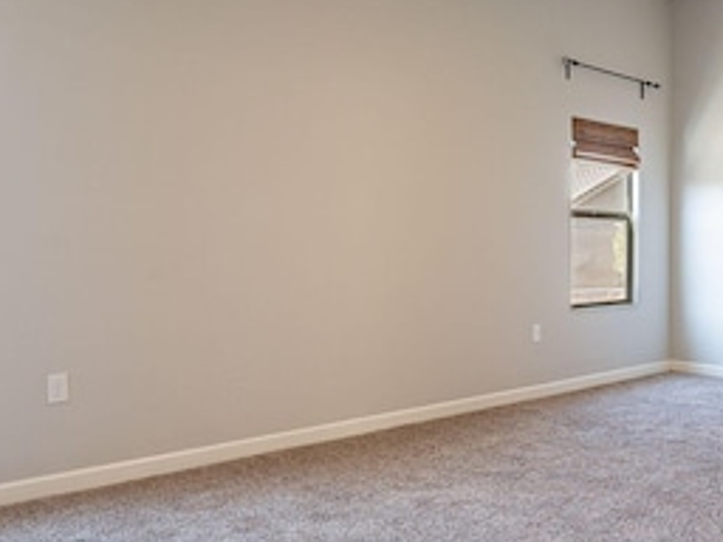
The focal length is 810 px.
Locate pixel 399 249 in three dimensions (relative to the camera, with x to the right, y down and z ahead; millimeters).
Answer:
(266, -132, 4995)

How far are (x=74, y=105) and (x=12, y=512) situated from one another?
1.76m

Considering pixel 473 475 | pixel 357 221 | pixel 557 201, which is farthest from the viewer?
pixel 557 201

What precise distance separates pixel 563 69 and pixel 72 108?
11.3ft

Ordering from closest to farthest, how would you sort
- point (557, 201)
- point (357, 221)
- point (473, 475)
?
point (473, 475) → point (357, 221) → point (557, 201)

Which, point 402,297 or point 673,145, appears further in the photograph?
point 673,145

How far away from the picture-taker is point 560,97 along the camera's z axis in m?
5.86

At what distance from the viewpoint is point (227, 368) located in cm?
441

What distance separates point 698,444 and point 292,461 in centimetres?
218

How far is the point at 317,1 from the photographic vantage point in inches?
182

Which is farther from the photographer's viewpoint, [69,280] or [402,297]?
[402,297]

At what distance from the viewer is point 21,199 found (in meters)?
3.85

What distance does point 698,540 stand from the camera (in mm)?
2884

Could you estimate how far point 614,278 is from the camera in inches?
254

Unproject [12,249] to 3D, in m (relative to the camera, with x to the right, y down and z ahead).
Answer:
(-1.44, -0.10, 3.84)

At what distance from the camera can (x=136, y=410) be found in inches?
164

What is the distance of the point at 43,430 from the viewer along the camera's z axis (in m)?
3.95

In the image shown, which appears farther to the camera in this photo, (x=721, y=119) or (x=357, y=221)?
(x=721, y=119)

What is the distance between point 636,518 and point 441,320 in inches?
87.7

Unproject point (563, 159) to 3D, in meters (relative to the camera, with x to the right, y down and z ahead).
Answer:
(1.52, -0.83, 5.87)

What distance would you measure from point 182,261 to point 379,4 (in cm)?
192

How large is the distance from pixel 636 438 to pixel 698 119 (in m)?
3.28

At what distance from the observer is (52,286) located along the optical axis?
3.94 metres
